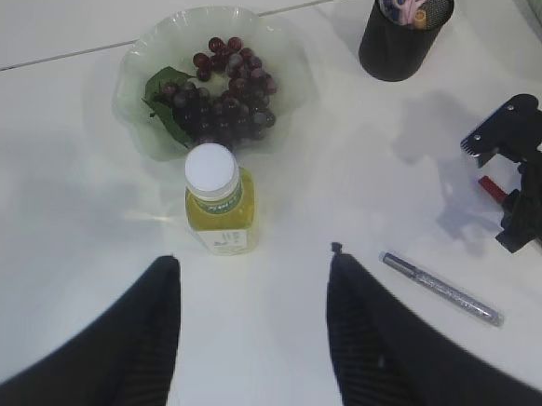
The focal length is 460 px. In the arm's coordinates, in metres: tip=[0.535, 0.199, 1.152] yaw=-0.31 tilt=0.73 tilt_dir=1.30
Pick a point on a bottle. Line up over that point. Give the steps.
Bottle: pixel (220, 187)
Spot straight below the gripper: (261, 330)
Error right in the image ≈ -0.028 m
Error up in the image ≈ 0.091 m
Image right, in the arm's axes = (cos(yaw), sin(yaw)) = (cos(-0.31), sin(-0.31)) = (0.952, -0.305)
Image up, in the arm's axes = (-sin(yaw), cos(yaw)) = (0.305, 0.952)
Move = error right × image right + error up × image up = -0.028 × (0.952, -0.305) + 0.091 × (0.305, 0.952) = (0.001, 0.095) m
New position = tip + move = (0.535, 0.199) + (0.001, 0.095) = (0.536, 0.294) m
Length of the move = √(0.001² + 0.095²) = 0.095 m
Lined up to begin with (within 0.02 m)? 0.095 ≥ 0.02, so no
